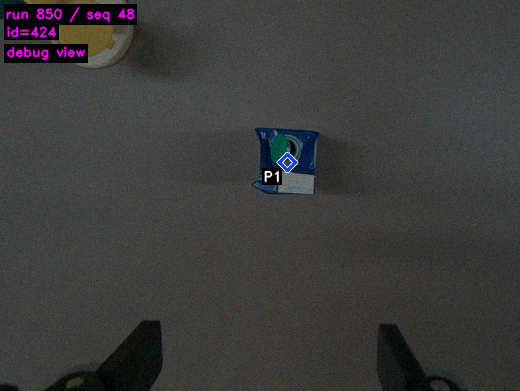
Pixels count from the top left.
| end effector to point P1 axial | 24.7 cm |
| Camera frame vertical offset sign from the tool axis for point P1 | up |
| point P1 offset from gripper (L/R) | 0.3 cm to the right |
